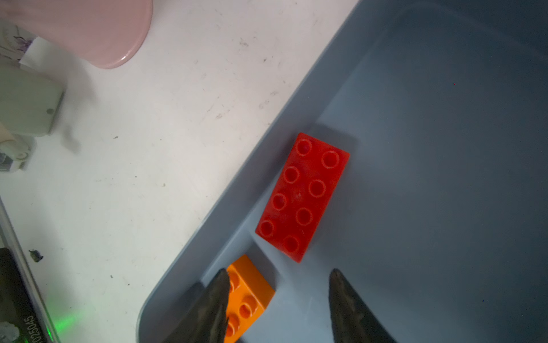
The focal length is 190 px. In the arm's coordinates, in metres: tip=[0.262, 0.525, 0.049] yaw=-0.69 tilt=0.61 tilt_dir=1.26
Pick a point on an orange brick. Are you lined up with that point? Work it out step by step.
Orange brick: at (252, 293)
Spot straight below the gripper: (290, 256)
Offset right in the image: about -0.019 m
Offset up in the image: about -0.016 m
Image right, in the arm's axes = (cos(yaw), sin(yaw)) = (cos(-0.69), sin(-0.69)) = (0.771, -0.637)
Image up, in the arm's axes = (-sin(yaw), cos(yaw)) = (0.637, 0.771)
Move = offset right * image right + offset up * image up = -0.019 * (0.771, -0.637) + (-0.016) * (0.637, 0.771) = (-0.025, 0.000) m
Target = tip + move = (0.262, 0.525) + (-0.025, 0.000) = (0.237, 0.525) m
Length of the move = sqrt((-0.025)^2 + 0.000^2) = 0.025 m
Lined up (within 0.02 m)? 0.025 >= 0.02, so no
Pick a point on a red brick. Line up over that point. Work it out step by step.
Red brick: at (302, 196)
Spot straight below the gripper: (290, 256)
Offset right in the image: about 0.011 m
Offset up in the image: about 0.038 m
Image right, in the arm's axes = (cos(yaw), sin(yaw)) = (cos(-0.69), sin(-0.69)) = (0.771, -0.637)
Image up, in the arm's axes = (-sin(yaw), cos(yaw)) = (0.637, 0.771)
Move = offset right * image right + offset up * image up = 0.011 * (0.771, -0.637) + 0.038 * (0.637, 0.771) = (0.033, 0.022) m
Target = tip + move = (0.262, 0.525) + (0.033, 0.022) = (0.295, 0.547) m
Length of the move = sqrt(0.033^2 + 0.022^2) = 0.040 m
Already lined up (within 0.02 m)? 0.040 >= 0.02, so no
